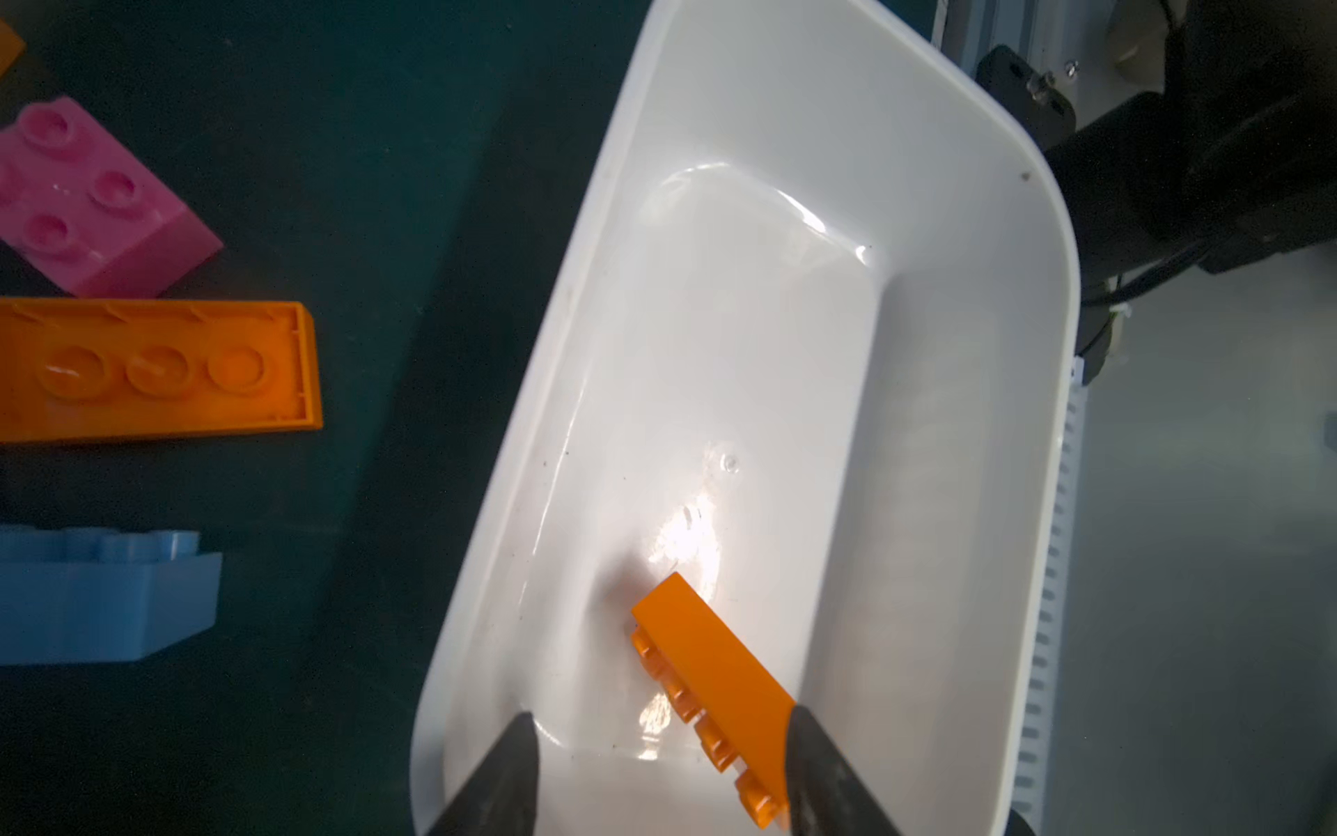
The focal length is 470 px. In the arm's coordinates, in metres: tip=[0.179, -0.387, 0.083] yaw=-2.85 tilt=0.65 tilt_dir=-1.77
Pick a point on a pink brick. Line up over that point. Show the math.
Pink brick: at (132, 245)
Going straight down, the gripper lands at: (589, 644)
Offset right in the picture ≈ -0.112 m
Offset up in the picture ≈ 0.099 m
Picture right, in the arm's axes = (cos(yaw), sin(yaw)) = (cos(-2.85), sin(-2.85)) = (-0.958, -0.287)
Picture up, in the arm's axes = (-sin(yaw), cos(yaw)) = (0.287, -0.958)
Move = offset right × picture right + offset up × picture up = -0.112 × (-0.958, -0.287) + 0.099 × (0.287, -0.958) = (0.136, -0.063) m
Goal = tip + move = (0.179, -0.387) + (0.136, -0.063) = (0.315, -0.450) m
Length of the move = √(0.136² + (-0.063)²) = 0.150 m
Lined up already (within 0.02 m)? 0.150 ≥ 0.02, so no
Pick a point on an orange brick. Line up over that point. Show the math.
Orange brick: at (113, 370)
Going straight down, the gripper lands at: (589, 644)
Offset right in the picture ≈ -0.118 m
Offset up in the picture ≈ 0.073 m
Picture right, in the arm's axes = (cos(yaw), sin(yaw)) = (cos(-2.85), sin(-2.85)) = (-0.958, -0.287)
Picture up, in the arm's axes = (-sin(yaw), cos(yaw)) = (0.287, -0.958)
Move = offset right × picture right + offset up × picture up = -0.118 × (-0.958, -0.287) + 0.073 × (0.287, -0.958) = (0.134, -0.036) m
Goal = tip + move = (0.179, -0.387) + (0.134, -0.036) = (0.313, -0.423) m
Length of the move = √(0.134² + (-0.036)²) = 0.139 m
Lined up already (within 0.02 m)? 0.139 ≥ 0.02, so no
